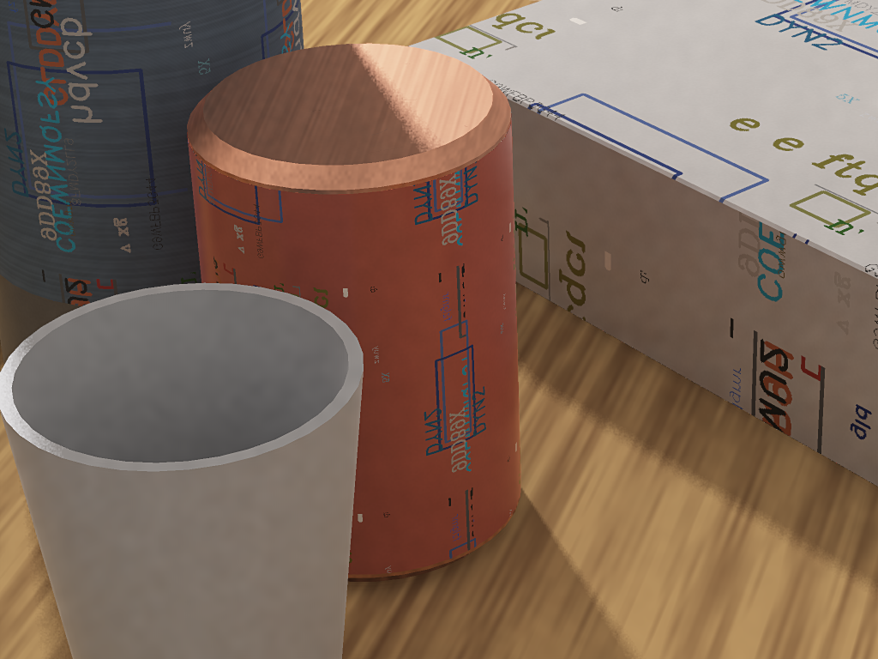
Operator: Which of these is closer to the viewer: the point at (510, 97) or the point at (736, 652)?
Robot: Of the point at (510, 97) and the point at (736, 652), the camera is closer to the point at (736, 652).
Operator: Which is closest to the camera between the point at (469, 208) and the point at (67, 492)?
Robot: In the depth comparison of the point at (469, 208) and the point at (67, 492), the closer one is the point at (67, 492).
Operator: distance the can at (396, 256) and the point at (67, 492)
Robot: The distance separating the can at (396, 256) and the point at (67, 492) is roughly 0.104 meters.
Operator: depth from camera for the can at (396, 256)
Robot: Relative to the camera, the can at (396, 256) sits at a depth of 0.545 meters.
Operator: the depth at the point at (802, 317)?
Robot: Measured from the camera, the point at (802, 317) is 0.618 meters away.
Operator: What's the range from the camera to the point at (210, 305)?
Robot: The camera sees the point at (210, 305) at a depth of 0.527 meters.
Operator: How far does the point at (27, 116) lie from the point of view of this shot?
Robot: The camera is separated from the point at (27, 116) by 0.609 meters.
